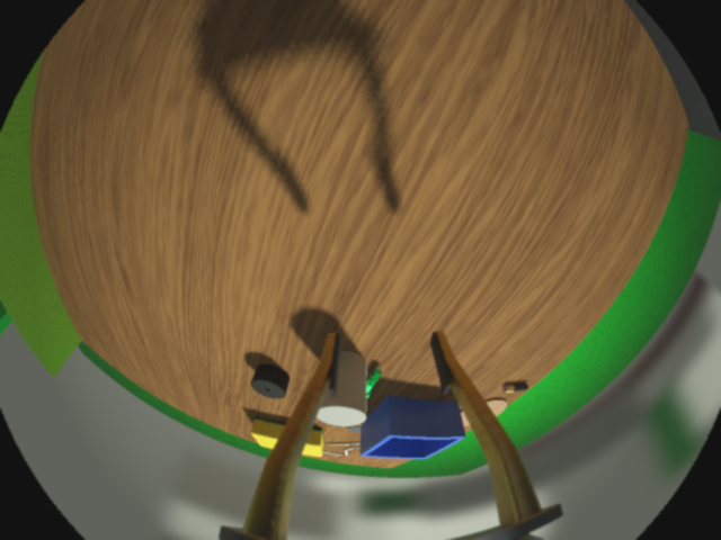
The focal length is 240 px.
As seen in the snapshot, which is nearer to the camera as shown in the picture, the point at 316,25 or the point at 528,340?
the point at 316,25

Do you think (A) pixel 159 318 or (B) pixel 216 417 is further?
(B) pixel 216 417

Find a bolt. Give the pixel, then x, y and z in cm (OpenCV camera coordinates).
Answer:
(372,380), at (1.2, 11.1, 22.3)

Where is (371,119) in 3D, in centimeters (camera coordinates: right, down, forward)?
(0.6, -8.6, 11.8)

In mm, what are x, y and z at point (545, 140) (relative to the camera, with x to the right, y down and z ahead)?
(127, -89, 112)

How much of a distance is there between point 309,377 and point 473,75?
0.988ft

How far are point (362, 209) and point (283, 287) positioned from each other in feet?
0.28

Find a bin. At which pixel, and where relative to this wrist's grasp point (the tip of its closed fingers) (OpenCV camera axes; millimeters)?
(410, 425), offset (43, 140, 105)

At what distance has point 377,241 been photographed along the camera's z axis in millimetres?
158

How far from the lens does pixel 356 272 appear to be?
0.560 feet

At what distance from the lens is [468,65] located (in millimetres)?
95

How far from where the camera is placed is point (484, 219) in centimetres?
14.6

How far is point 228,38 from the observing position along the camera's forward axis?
0.276 feet

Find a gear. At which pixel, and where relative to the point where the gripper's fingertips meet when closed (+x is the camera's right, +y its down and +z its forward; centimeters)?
(270, 380), offset (-10.5, 7.7, 9.3)

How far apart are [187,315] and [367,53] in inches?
10.81

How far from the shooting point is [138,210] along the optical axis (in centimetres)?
14.5

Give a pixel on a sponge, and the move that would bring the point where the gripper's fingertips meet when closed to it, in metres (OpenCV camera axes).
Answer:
(273, 429), offset (-0.151, 0.214, 0.179)

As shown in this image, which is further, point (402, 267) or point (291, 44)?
point (402, 267)

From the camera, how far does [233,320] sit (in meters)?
0.20

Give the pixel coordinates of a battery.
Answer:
(515, 387)

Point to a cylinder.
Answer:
(347, 393)

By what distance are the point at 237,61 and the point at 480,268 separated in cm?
22.3

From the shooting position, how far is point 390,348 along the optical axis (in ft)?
0.69
